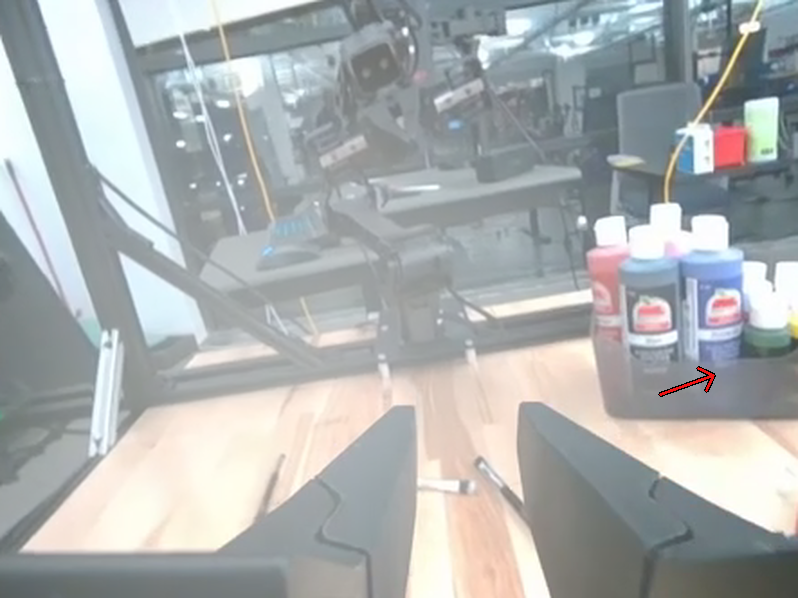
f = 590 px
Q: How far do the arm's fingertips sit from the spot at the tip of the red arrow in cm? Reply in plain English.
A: The Euclidean distance from the gripper fingertips to the spot at the tip of the red arrow is 44.5 cm.
